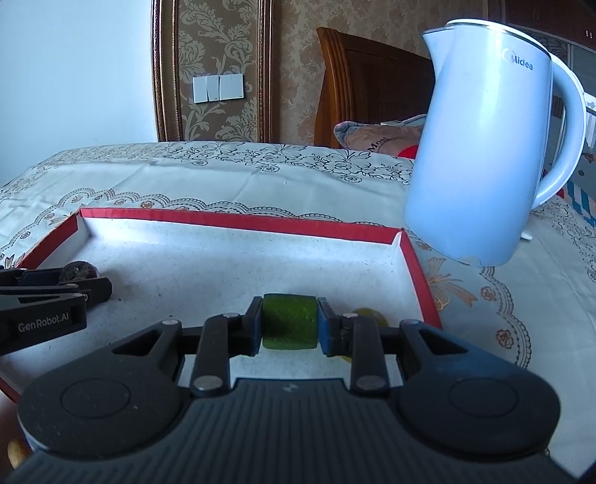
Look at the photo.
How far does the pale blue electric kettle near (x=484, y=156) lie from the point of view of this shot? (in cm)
19.3 cm from the camera.
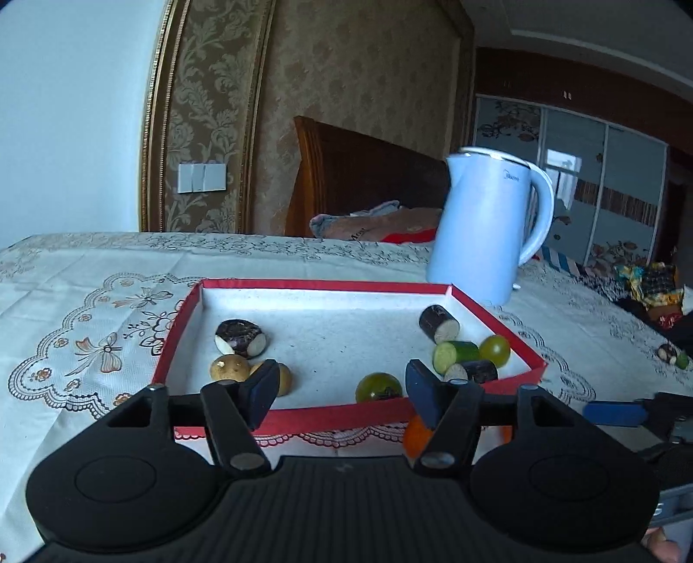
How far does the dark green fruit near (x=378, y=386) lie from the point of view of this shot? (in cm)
21.2 cm from the camera.
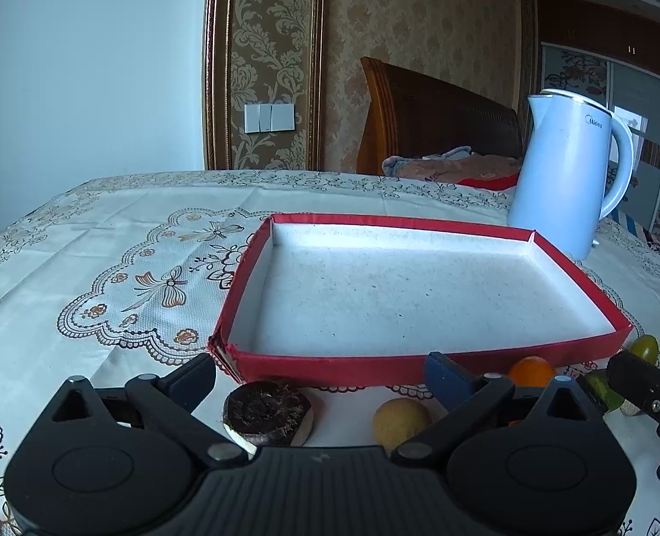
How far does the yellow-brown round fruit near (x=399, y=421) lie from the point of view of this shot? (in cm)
13.8 cm from the camera.
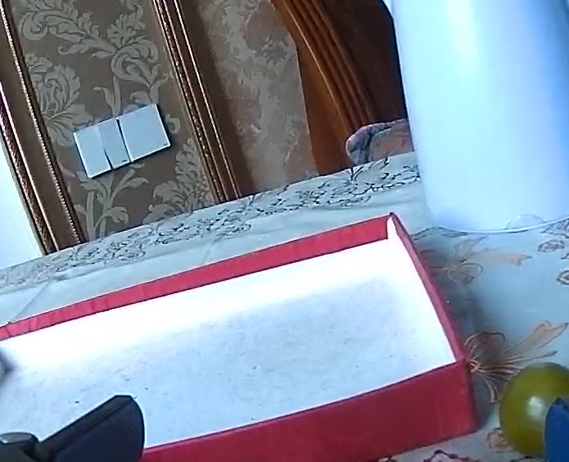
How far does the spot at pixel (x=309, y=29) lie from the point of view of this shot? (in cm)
126.0 cm from the camera.
